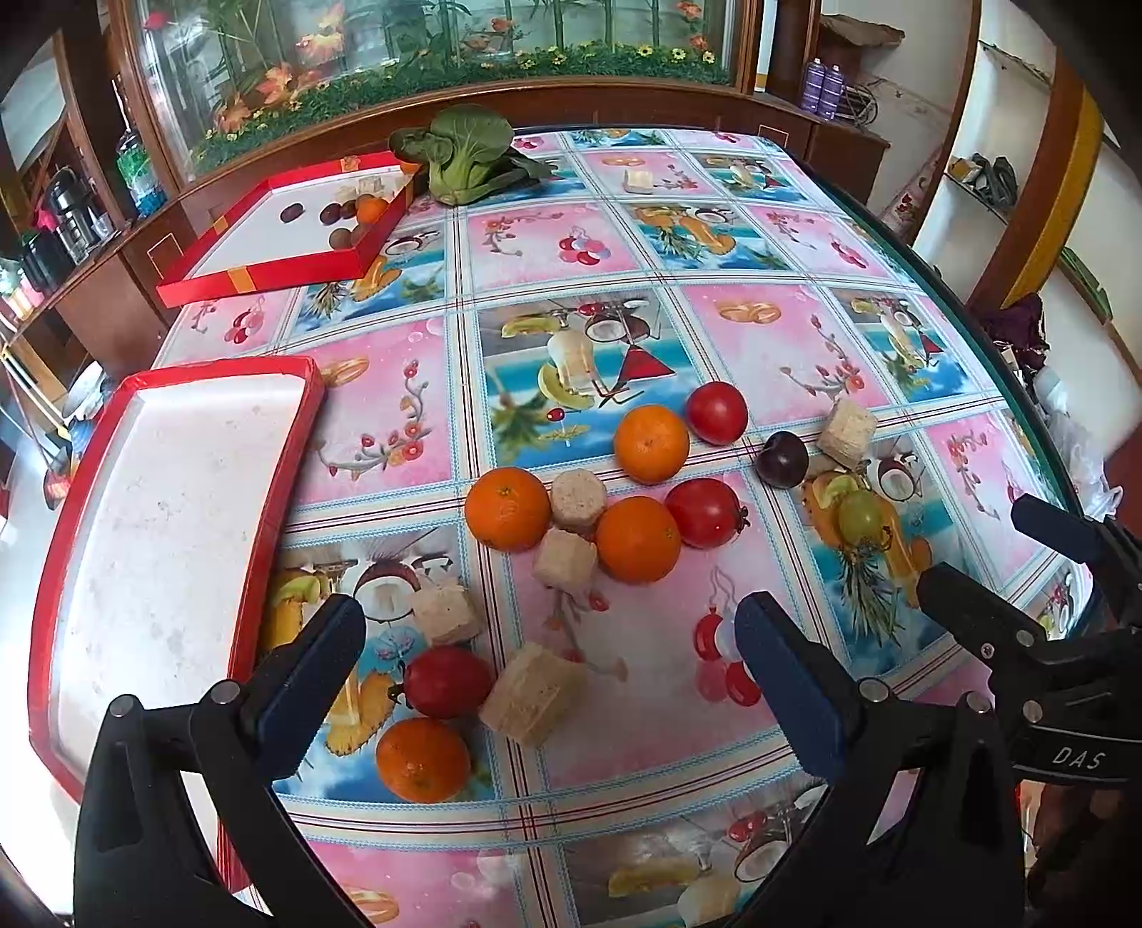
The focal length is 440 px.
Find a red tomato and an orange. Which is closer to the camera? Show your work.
Red tomato: pixel (715, 407), depth ≈ 20.4 cm
Orange: pixel (636, 536), depth ≈ 16.5 cm
Compare the depths: 16.5 < 20.4
Answer: orange
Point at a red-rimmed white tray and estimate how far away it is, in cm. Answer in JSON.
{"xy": [220, 427], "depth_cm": 23.1}
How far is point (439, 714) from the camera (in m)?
0.140
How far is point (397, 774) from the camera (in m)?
0.121
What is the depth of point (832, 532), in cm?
19.2
